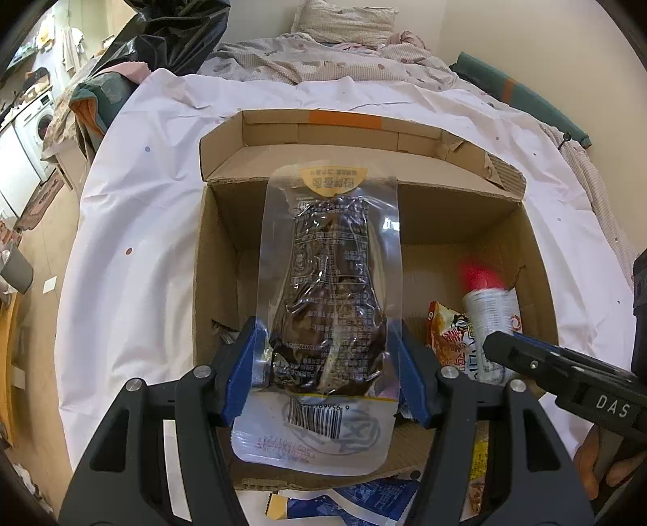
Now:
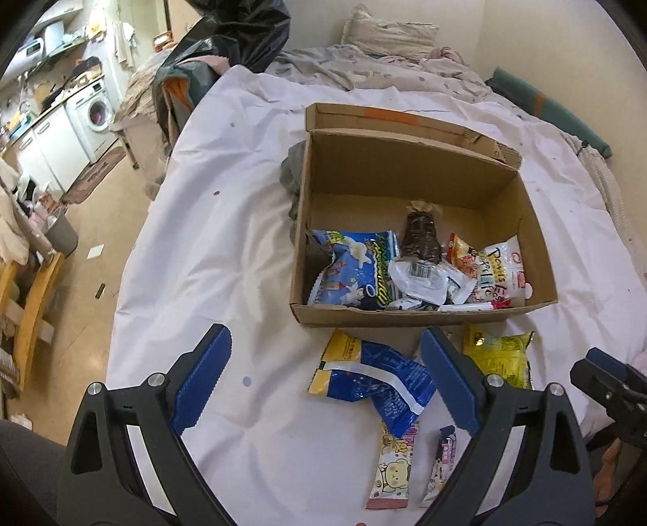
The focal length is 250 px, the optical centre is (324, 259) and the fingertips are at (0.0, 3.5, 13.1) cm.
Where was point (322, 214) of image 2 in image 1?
[254, 283]
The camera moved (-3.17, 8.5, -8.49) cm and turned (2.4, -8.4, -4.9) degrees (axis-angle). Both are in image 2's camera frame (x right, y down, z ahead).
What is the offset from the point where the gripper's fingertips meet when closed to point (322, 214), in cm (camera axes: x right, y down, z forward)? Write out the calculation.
In image 1: (254, 283)
Lens distortion: small
Without the rotation = (254, 283) rotated by (-2.4, 8.4, 4.9) degrees = (290, 288)
Disparity in y = 288 − 214 = 74 px
Pixels from centre = 288 − 259 = 29 px
Depth = (focal length × move down − pixels from centre × move ahead) ÷ disparity = (250 × 8.5 − 29 × (-8.49)) ÷ 74 = (2125 − (-246.21)) ÷ 74 = 2371.21 ÷ 74 = 32.0 cm
Right of the camera = (x − centre x) × depth ÷ focal length = (322 − 324) × 32.0 ÷ 250 = -0.3 cm
Down from the camera = (y − centre y) × depth ÷ focal length = (214 − 259) × 32.0 ÷ 250 = -5.8 cm
Offset = (right, down, depth) − fingertips = (-0.3, -5.8, 32.0) − (0.0, 3.5, 13.1) = (-0.3, -9.3, 18.9) cm
Between the fingers? no
